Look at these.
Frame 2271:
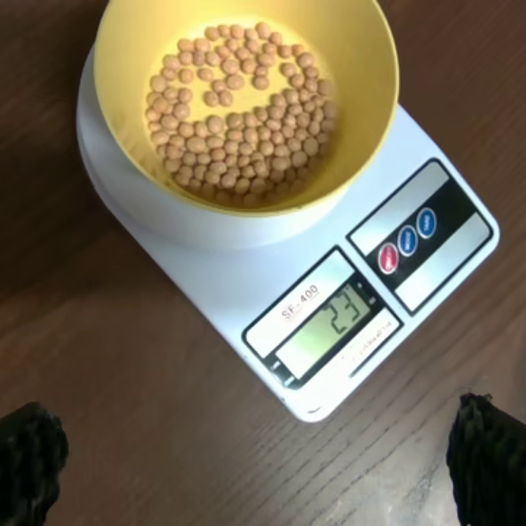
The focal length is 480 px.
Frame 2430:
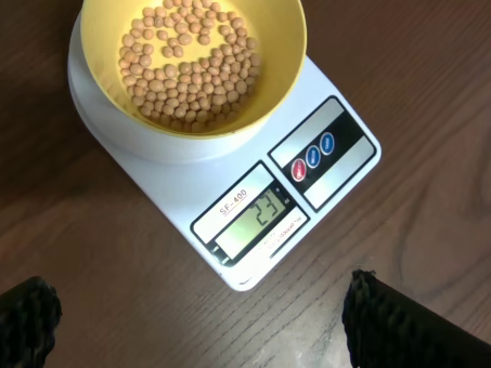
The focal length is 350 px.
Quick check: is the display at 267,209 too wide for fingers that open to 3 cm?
no
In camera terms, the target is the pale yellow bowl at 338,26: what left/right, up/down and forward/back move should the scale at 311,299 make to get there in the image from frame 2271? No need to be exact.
right: 1 cm; up: 12 cm; back: 3 cm
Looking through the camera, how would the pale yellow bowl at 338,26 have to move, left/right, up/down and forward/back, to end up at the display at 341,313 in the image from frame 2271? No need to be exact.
right: 1 cm; down: 13 cm; forward: 3 cm
